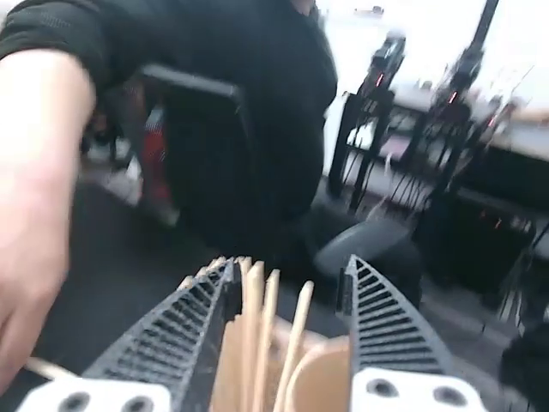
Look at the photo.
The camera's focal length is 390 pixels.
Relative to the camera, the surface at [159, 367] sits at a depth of 8 cm.
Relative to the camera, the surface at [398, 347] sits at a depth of 9 cm.
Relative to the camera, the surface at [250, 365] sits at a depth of 27 cm.
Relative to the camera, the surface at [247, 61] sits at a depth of 50 cm.
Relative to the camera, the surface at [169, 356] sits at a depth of 9 cm.
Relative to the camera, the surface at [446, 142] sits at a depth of 115 cm.
